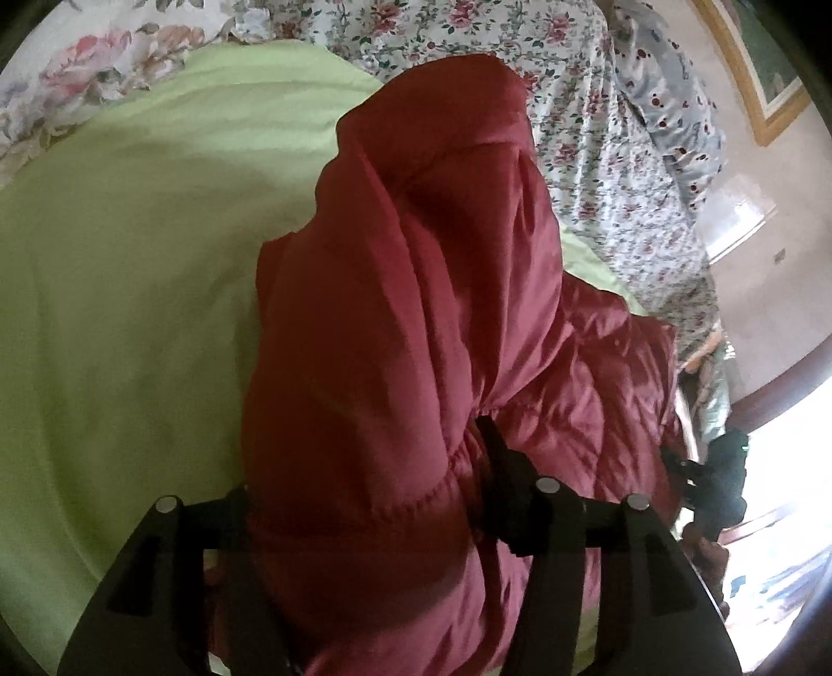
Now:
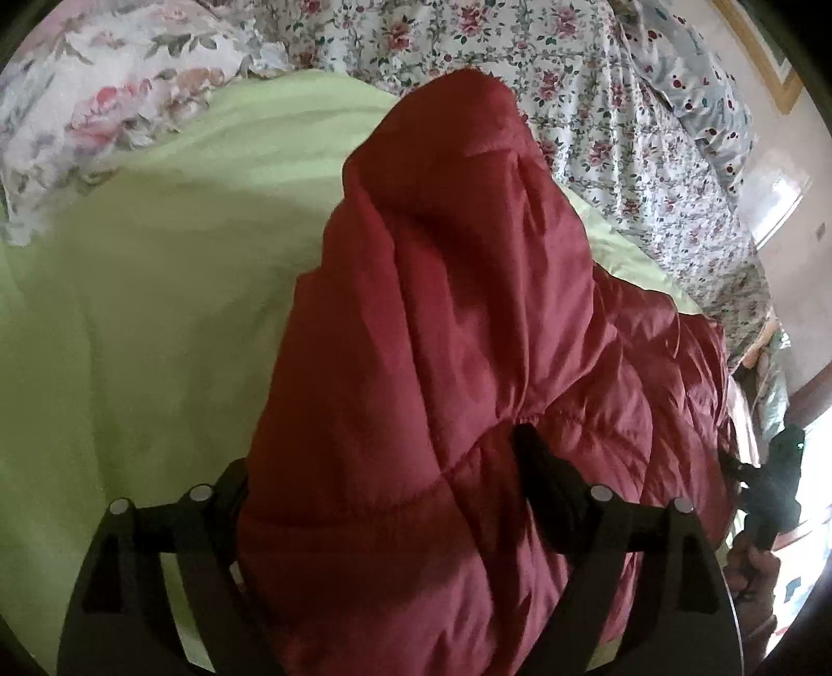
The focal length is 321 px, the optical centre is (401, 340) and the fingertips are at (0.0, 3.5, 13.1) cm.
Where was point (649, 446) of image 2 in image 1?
[600, 439]
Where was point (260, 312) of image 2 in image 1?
[217, 282]
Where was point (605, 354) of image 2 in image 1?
[562, 350]
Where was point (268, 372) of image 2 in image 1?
[225, 345]
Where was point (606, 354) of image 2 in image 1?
[562, 350]
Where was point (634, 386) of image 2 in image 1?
[587, 382]
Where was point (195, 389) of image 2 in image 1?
[148, 362]
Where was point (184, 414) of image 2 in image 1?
[136, 389]
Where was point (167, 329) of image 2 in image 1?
[121, 296]
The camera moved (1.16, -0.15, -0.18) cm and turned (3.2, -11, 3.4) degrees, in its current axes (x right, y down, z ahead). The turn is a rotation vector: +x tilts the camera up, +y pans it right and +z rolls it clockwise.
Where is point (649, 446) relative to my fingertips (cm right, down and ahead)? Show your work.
Match in image 1: (600, 439)
Lens distortion: too large to triangulate
Depth ≈ 13.6 cm
Right of the camera ≈ 14.3 cm
Down from the camera ≈ 6.2 cm
From the fingertips = (right, down, depth) - fingertips = (14.3, 6.2, 13.6) - (0.0, 3.5, 13.1) = (14.3, 2.7, 0.5) cm
Between the fingers? no
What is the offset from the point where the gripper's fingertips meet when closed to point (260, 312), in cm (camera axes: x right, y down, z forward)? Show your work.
Match in image 1: (217, 282)
Lens distortion: too large to triangulate
Depth ≈ 18.5 cm
Right of the camera ≈ -8.7 cm
Down from the camera ≈ -1.7 cm
From the fingertips = (right, down, depth) - fingertips = (-8.7, -1.7, 18.5) - (0.0, 3.5, 13.1) = (-8.7, -5.2, 5.4) cm
Between the fingers? no
